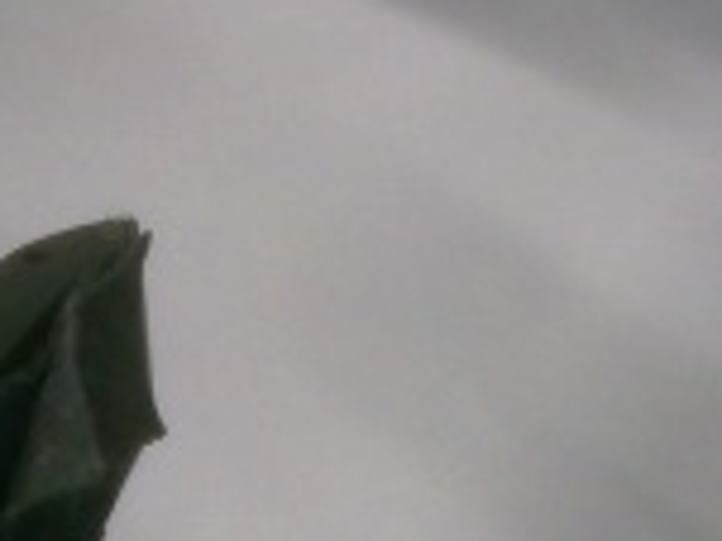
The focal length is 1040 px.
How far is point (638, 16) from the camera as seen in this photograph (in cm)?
20.0

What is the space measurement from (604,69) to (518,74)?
0.017 meters

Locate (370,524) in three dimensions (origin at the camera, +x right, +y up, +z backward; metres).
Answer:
(0.002, -0.041, -0.172)

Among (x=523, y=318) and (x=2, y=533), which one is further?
(x=523, y=318)

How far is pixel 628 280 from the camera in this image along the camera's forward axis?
0.583 ft

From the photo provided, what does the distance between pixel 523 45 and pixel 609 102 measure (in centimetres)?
2.3

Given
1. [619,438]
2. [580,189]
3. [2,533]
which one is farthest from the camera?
[580,189]

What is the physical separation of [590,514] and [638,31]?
3.71 inches

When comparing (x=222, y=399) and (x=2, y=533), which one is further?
(x=222, y=399)

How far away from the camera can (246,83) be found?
221mm

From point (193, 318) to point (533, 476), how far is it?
2.79 inches

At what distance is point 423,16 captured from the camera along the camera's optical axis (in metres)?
0.215

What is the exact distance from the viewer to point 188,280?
20.3 centimetres

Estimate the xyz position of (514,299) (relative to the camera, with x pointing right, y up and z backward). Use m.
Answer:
(0.027, -0.005, -0.182)

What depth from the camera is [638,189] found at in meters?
0.184

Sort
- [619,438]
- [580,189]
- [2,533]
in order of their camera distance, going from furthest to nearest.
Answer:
[580,189] → [619,438] → [2,533]

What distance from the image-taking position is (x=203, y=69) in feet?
0.741

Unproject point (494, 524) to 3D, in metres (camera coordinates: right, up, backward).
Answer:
(0.022, -0.040, -0.167)

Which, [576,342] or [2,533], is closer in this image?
[2,533]

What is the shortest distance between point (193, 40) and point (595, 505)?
0.436 feet

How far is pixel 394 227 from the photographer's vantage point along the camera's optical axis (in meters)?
0.195

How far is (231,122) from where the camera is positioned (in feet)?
0.713

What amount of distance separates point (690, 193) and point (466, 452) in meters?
0.060
